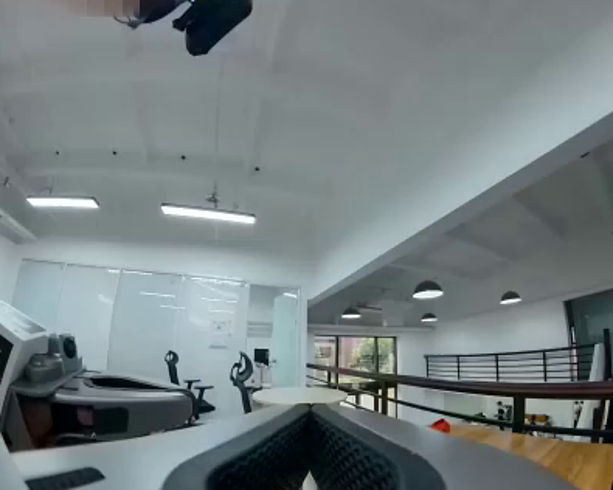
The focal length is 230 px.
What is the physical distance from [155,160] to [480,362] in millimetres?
9344

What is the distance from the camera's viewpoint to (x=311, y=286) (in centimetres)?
423.6

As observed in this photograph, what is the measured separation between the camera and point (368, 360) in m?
7.12

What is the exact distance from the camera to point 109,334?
291.9cm

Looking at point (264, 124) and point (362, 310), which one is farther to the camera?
point (362, 310)

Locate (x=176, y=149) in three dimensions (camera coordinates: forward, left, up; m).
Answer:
(3.062, 1.806, 1.393)

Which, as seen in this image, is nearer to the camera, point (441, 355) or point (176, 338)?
point (176, 338)

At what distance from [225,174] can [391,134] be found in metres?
2.34

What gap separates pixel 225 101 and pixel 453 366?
30.037ft

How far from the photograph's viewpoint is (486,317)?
228.73 inches

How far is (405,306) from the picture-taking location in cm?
655.7

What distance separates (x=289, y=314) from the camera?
4.32 meters

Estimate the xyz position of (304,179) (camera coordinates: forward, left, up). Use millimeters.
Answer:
(3633, 26, 1017)

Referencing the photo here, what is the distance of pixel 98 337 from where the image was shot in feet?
9.33

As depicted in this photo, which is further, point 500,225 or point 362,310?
point 362,310

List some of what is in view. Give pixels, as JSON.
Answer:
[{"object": "table", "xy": [553, 461]}]

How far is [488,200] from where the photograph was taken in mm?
1352

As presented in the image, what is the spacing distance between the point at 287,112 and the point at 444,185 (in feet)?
6.42
